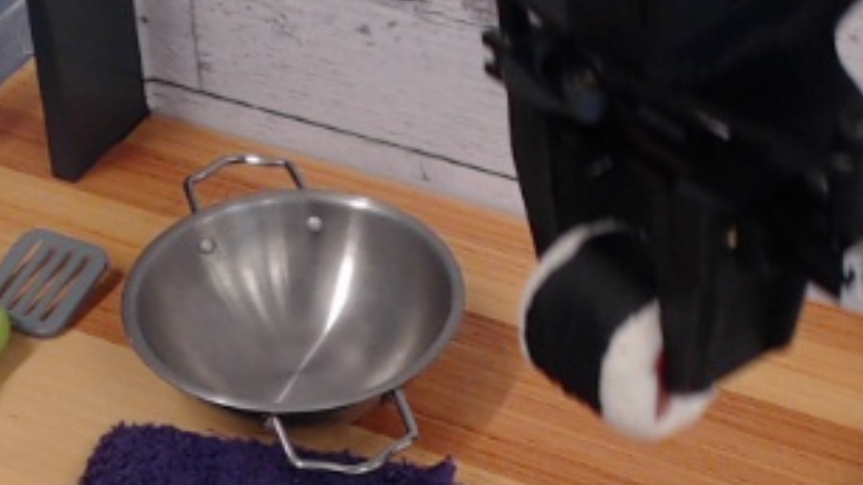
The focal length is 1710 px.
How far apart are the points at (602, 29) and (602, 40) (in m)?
0.002
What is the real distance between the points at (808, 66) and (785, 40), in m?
0.009
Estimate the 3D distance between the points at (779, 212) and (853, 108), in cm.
2.1
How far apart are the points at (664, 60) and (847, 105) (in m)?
0.031
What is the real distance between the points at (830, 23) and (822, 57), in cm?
1.1
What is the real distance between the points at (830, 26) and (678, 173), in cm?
3.6
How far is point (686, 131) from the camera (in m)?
0.308
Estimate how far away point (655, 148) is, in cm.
31.0
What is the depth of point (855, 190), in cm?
27.4
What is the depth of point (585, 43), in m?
0.300
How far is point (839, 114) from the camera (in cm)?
27.5
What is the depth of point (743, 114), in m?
0.278
